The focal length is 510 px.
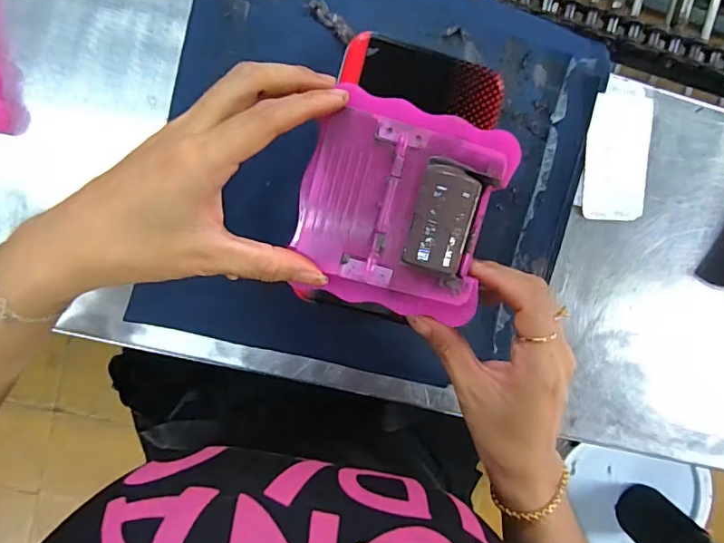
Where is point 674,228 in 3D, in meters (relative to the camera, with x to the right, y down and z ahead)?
(0.258, -0.036, 0.411)

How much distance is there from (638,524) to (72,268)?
960 mm

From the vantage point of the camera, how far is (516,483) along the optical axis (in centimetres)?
29.8

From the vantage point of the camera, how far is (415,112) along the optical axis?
0.860ft

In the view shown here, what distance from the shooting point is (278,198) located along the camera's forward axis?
260mm

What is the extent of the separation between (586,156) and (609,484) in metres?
0.71

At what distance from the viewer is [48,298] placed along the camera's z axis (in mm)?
244

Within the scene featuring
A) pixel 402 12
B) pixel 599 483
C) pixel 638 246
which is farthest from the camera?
pixel 599 483

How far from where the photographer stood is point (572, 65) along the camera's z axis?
0.38m

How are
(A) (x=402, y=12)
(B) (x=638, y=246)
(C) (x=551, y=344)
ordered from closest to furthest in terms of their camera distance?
(C) (x=551, y=344) → (A) (x=402, y=12) → (B) (x=638, y=246)

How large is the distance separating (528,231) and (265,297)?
0.21 metres

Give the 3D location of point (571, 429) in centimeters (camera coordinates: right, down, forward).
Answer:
(17.9, 13.4, 43.3)

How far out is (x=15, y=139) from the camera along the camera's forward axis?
37.8 centimetres

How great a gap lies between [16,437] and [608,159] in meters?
1.28

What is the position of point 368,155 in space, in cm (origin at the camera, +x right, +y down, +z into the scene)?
(0.4, -5.9, 26.0)

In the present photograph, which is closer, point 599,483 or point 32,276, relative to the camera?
point 32,276

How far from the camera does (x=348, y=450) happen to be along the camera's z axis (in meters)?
0.41

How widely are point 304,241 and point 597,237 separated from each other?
0.27 meters

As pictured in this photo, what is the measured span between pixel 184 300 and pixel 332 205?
0.17 meters

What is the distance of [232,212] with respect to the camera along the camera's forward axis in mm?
250

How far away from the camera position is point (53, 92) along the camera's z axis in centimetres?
37.4

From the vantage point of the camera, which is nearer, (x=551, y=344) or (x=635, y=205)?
(x=551, y=344)

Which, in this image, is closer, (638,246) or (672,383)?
(638,246)
